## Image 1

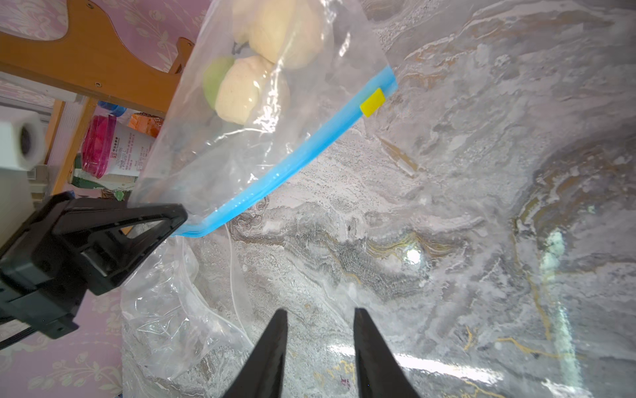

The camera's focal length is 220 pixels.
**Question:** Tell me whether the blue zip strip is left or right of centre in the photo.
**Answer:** Left

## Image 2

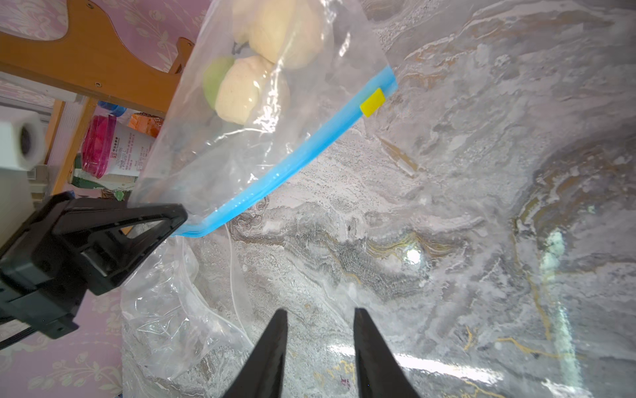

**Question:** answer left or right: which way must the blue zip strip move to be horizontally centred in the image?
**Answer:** Right

